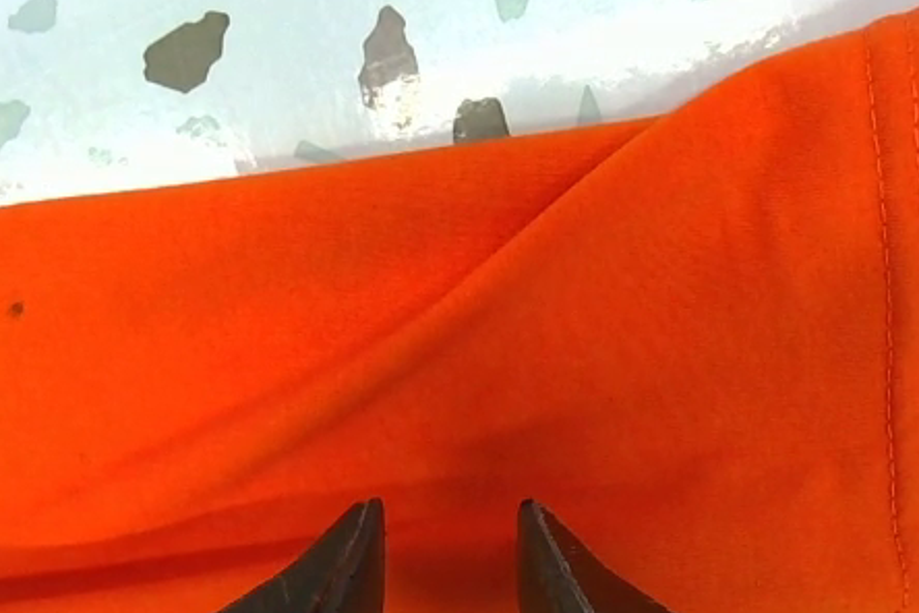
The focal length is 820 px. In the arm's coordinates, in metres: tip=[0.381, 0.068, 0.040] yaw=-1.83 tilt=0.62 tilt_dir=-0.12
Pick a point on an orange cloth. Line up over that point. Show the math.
Orange cloth: at (702, 328)
Spot straight below the gripper: (461, 475)
Error right in the image ≈ 0.047 m
Error up in the image ≈ 0.033 m
Image right, in the arm's axes = (cos(yaw), sin(yaw)) = (cos(-1.83), sin(-1.83)) = (-0.256, -0.967)
Image up, in the arm's axes = (-sin(yaw), cos(yaw)) = (0.967, -0.256)
Move = error right × image right + error up × image up = 0.047 × (-0.256, -0.967) + 0.033 × (0.967, -0.256) = (0.020, -0.054) m
New position = tip + move = (0.381, 0.068) + (0.020, -0.054) = (0.401, 0.014) m
Distance to move = √(0.020² + (-0.054)²) = 0.058 m
Lined up already (within 0.02 m)? 0.058 ≥ 0.02, so no
